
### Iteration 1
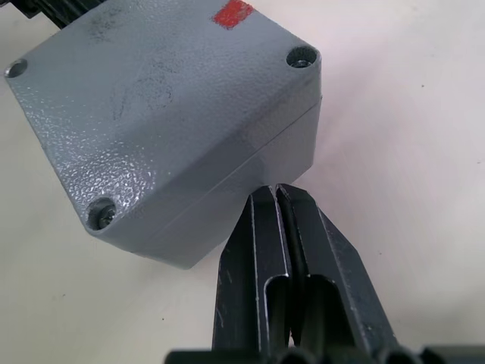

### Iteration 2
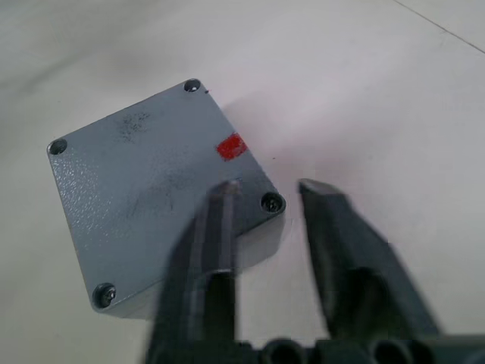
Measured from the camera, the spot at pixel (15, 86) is 23.0 centimetres away.
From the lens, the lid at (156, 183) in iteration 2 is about 11.6 centimetres away.
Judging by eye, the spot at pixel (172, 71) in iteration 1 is 7.9 centimetres from the camera.
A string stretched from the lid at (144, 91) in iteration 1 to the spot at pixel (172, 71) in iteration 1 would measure 0.9 centimetres.
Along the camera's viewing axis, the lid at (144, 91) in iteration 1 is 7.8 centimetres out.
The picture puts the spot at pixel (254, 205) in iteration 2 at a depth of 10.8 centimetres.
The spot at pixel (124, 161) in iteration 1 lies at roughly 6.8 centimetres from the camera.
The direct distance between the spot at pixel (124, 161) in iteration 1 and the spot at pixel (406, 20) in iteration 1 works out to 16.0 centimetres.
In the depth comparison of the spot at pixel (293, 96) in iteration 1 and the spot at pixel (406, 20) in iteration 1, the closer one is the spot at pixel (293, 96) in iteration 1.
